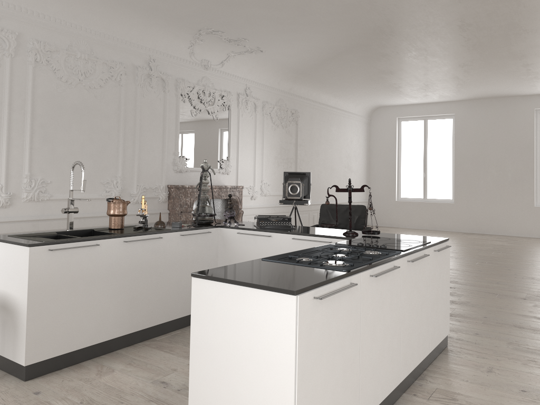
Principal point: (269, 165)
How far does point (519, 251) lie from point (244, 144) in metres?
6.08

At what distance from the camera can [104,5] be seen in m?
6.59

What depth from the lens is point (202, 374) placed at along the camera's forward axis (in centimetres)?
214

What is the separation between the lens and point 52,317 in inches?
125

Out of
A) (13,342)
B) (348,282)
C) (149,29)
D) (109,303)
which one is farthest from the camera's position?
(149,29)

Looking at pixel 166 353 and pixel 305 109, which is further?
pixel 305 109

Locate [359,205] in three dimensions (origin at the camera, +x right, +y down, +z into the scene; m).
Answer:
(1.55, 0.70, 8.04)

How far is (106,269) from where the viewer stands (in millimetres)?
3517

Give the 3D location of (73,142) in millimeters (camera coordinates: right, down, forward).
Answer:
(-2745, -322, 6496)

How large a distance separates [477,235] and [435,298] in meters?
10.00

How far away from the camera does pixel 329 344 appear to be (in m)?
2.10

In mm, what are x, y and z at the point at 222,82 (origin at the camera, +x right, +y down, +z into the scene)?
(-934, -1628, 9121)

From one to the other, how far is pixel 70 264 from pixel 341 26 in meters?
5.63

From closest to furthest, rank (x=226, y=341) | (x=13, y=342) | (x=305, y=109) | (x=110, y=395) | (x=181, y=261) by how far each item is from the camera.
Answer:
(x=226, y=341) → (x=110, y=395) → (x=13, y=342) → (x=181, y=261) → (x=305, y=109)

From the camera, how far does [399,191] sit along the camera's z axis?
14.7 meters

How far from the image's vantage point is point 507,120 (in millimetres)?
12906

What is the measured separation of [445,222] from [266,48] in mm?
8203

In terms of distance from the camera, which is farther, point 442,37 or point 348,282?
point 442,37

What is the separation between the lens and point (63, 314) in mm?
3227

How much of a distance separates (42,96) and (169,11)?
2.17 m

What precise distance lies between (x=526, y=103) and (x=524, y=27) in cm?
619

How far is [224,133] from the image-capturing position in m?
9.19

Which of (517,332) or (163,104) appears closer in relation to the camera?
(517,332)
